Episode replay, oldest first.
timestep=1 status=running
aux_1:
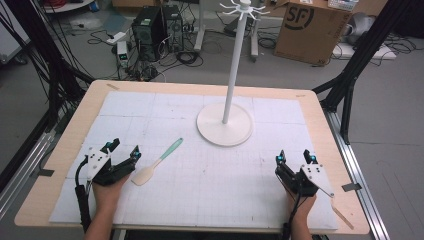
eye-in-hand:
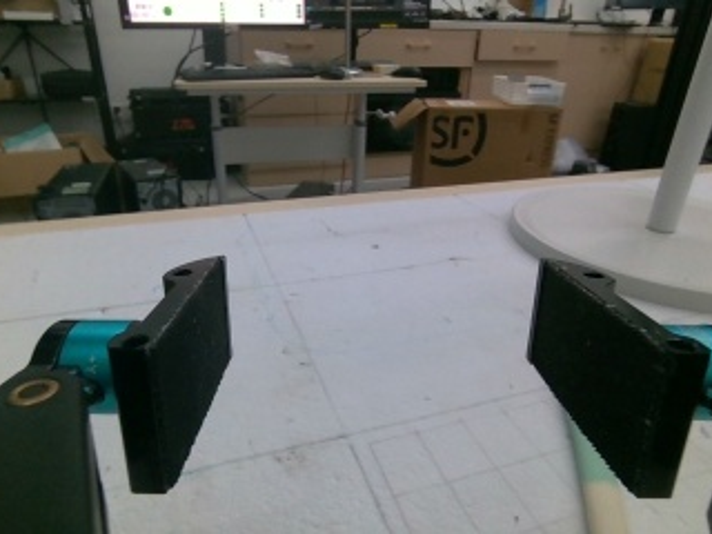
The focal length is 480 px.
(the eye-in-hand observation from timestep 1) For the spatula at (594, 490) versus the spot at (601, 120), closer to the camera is the spatula at (594, 490).
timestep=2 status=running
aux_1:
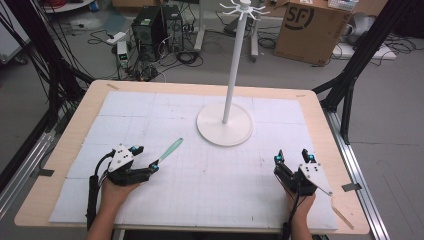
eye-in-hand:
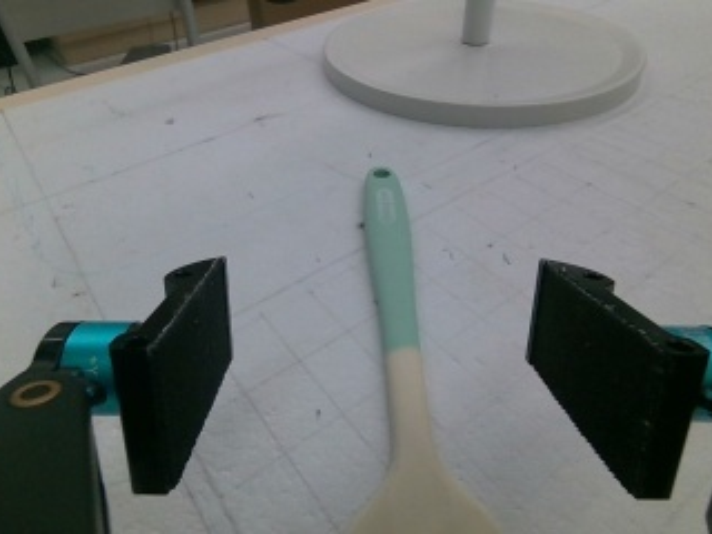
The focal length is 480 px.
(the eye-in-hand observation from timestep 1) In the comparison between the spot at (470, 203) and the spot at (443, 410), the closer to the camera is the spot at (443, 410).
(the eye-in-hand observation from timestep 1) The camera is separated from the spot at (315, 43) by 2.330 m.
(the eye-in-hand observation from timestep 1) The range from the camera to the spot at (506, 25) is 2.667 m.
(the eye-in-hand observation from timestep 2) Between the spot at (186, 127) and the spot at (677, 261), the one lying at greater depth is the spot at (186, 127).
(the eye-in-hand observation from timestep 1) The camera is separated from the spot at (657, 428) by 0.070 m.
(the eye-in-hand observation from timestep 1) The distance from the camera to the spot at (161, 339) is 0.068 m.
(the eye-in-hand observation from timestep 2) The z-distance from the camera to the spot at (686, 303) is 0.170 m.
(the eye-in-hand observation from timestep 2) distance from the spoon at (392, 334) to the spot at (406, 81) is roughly 0.182 m
